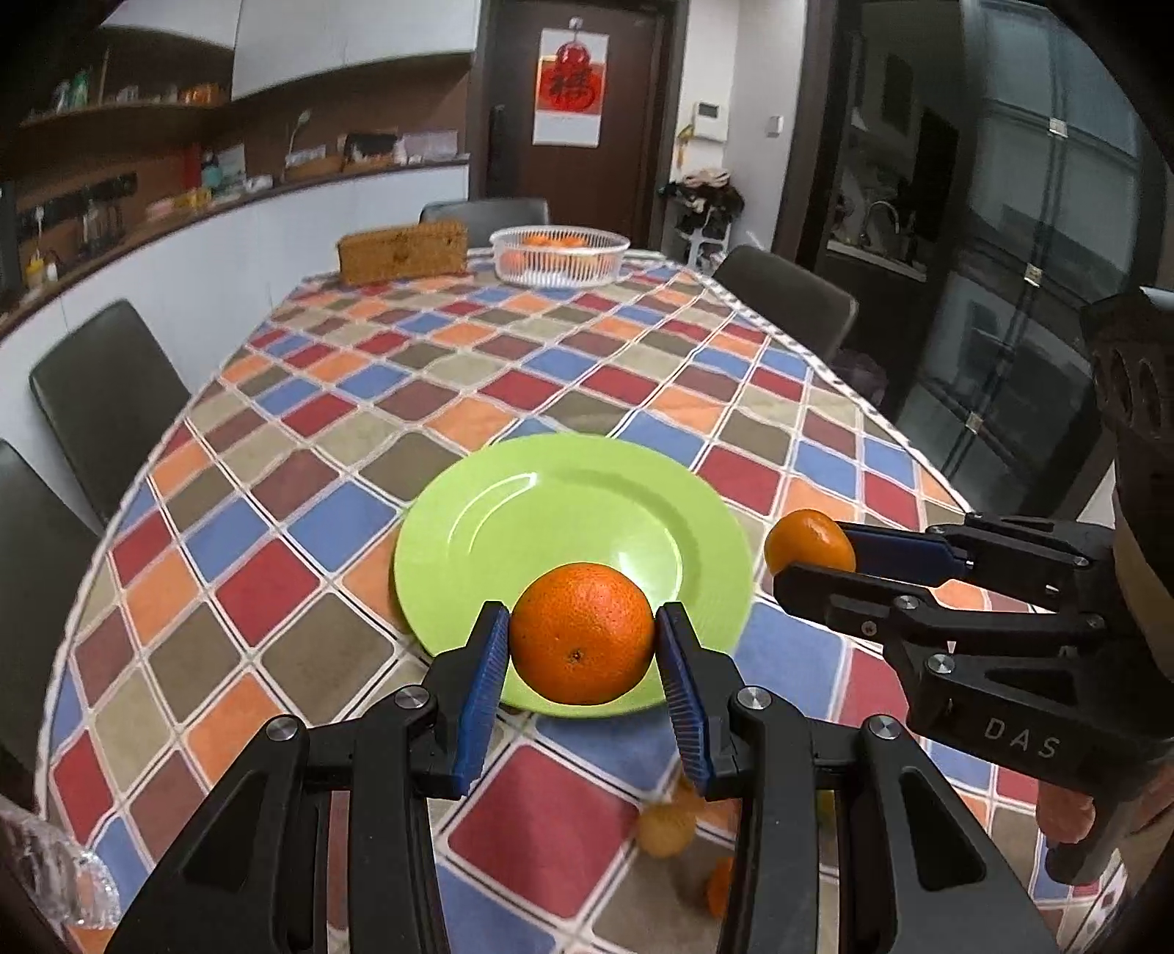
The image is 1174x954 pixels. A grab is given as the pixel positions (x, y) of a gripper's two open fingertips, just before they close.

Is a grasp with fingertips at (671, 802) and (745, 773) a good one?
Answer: No

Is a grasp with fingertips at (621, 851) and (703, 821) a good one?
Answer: Yes

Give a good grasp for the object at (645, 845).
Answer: [[642, 785], [680, 873]]

